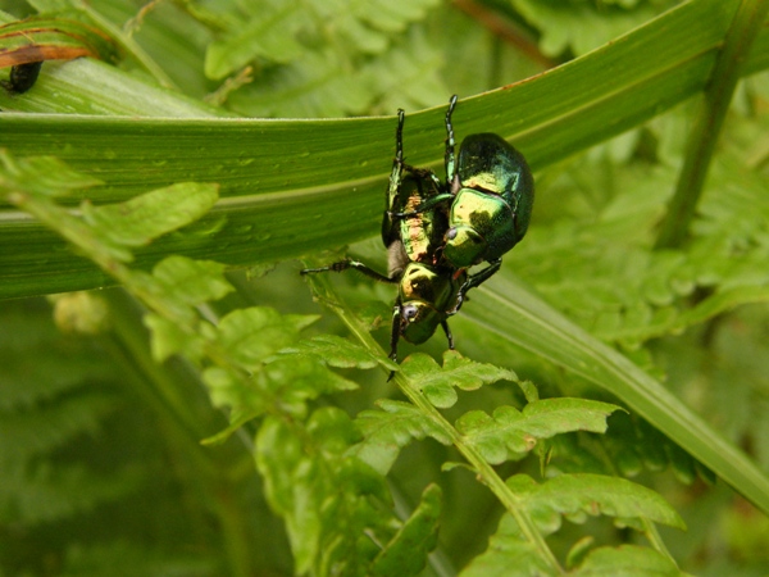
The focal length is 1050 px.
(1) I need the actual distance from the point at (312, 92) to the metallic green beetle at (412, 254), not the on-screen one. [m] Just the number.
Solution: 0.028
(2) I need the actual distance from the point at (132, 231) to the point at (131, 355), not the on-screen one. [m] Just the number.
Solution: 0.061
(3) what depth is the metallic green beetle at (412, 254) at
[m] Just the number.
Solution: 0.097
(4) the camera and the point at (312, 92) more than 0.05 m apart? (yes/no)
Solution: yes
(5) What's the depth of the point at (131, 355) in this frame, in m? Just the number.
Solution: 0.125
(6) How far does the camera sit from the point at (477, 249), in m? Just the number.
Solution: 0.098
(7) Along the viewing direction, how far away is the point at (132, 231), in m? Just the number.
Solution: 0.067
